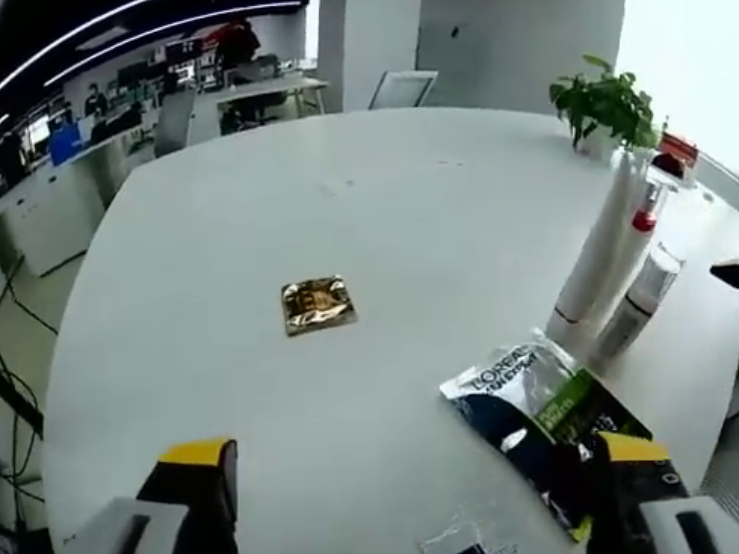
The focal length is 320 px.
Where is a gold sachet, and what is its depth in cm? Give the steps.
Pixel: (318, 304)
Edges: (282, 312), (348, 295)
Span in pixels = √((348 - 282)² + (312 - 295)²) = 68 px
True span ≈ 6.6 cm
Depth = focal length × true span / span in pixels = 320 × 6.6 / 68 = 31.1 cm
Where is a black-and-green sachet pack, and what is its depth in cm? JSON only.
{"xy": [543, 415], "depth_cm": 21.7}
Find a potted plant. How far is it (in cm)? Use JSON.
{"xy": [606, 98], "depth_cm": 67.3}
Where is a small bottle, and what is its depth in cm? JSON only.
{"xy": [638, 302], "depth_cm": 19.7}
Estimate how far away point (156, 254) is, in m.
0.338
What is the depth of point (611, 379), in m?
0.246
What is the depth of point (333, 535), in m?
0.153
